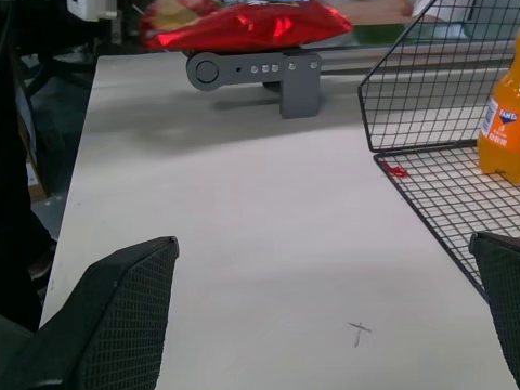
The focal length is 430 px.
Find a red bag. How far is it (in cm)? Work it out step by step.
Location: (231, 20)
Opposite edges: (143, 18), (346, 18)
Size in pixels = 346 - 143 = 203 px
Actual size ≈ 20.6 cm
Distance = focal length * actual size / size in pixels = 430 * 20.6 / 203 = 43.6 cm
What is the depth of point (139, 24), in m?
0.430
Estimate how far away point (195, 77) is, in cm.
41.9
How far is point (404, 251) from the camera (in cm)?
31.2
